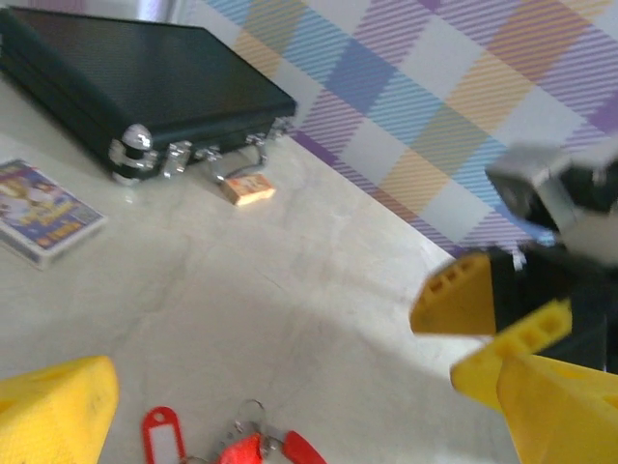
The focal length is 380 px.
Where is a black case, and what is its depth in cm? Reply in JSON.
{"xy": [159, 99], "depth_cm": 36.8}
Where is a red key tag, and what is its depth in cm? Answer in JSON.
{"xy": [164, 447], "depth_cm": 22.7}
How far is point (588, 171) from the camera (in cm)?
17.1
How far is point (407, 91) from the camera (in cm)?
59.6
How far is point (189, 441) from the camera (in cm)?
23.7
